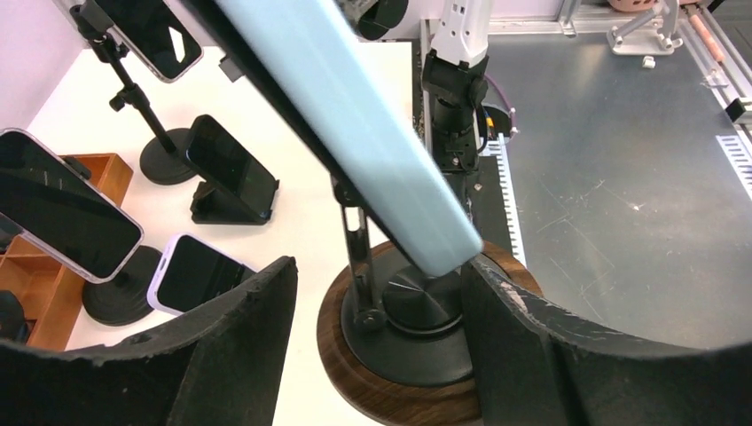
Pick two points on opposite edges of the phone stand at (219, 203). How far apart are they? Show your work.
Physical size: about 11.9 cm
Edges: (191, 204), (272, 202)
Size in pixels = sqrt((272 - 191)^2 + (204 - 202)^2) = 81 px
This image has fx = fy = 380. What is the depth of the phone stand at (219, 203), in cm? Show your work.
Distance from the camera = focal length * physical size / size in pixels = 380 * 11.9 / 81 = 55.8 cm
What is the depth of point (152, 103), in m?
0.707
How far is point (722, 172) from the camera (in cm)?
57.2
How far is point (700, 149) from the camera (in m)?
0.597
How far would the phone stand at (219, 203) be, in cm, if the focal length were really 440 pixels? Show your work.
Distance from the camera = focal length * physical size / size in pixels = 440 * 11.9 / 81 = 64.6 cm
